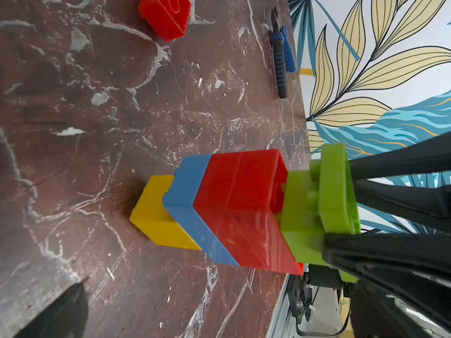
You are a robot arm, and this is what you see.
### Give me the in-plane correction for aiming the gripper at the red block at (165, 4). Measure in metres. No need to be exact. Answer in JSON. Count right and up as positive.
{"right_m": -0.04, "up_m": 0.08}

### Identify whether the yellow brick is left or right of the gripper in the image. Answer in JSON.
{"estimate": "left"}

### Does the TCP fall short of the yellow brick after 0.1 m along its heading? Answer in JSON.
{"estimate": false}

